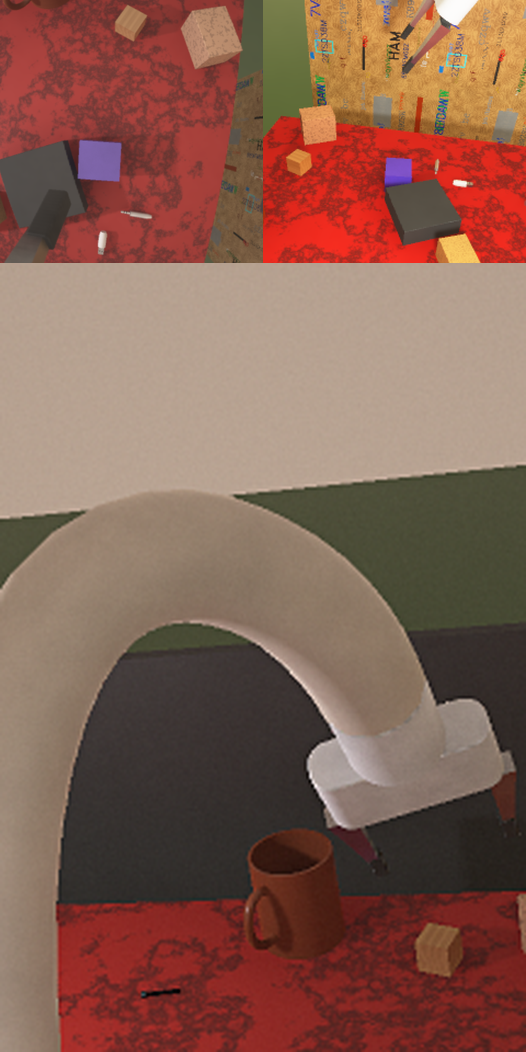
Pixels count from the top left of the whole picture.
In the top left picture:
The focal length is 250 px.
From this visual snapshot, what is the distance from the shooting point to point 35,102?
349 mm

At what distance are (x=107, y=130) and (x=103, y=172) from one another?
6.8 centimetres

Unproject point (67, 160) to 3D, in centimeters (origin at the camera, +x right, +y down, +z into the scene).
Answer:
(-8.4, 3.8, 31.8)

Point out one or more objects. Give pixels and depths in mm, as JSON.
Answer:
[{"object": "plug", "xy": [137, 214], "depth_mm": 347}, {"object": "box", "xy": [39, 177], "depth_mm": 315}, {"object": "block", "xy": [99, 160], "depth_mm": 312}]

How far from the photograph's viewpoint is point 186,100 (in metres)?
0.361

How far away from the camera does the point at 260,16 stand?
1157 mm

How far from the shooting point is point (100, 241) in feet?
1.119

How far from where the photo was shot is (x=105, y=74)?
355 millimetres

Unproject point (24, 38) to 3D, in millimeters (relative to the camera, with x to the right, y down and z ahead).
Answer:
(-171, -143, 349)

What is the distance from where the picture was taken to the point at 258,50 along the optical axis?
1153mm

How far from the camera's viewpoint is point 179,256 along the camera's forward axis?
35.8 centimetres

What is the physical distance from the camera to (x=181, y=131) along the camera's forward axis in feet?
1.183
